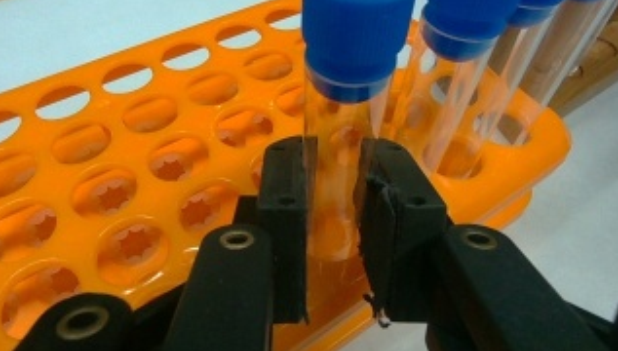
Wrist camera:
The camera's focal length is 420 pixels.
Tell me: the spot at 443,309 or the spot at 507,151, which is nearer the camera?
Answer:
Going with the spot at 443,309.
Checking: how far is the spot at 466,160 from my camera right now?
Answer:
About 11.7 cm from the camera.
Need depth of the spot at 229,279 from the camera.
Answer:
The camera is 6.2 cm from the spot at 229,279.
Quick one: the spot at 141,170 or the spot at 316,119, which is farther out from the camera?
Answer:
The spot at 141,170 is deeper.
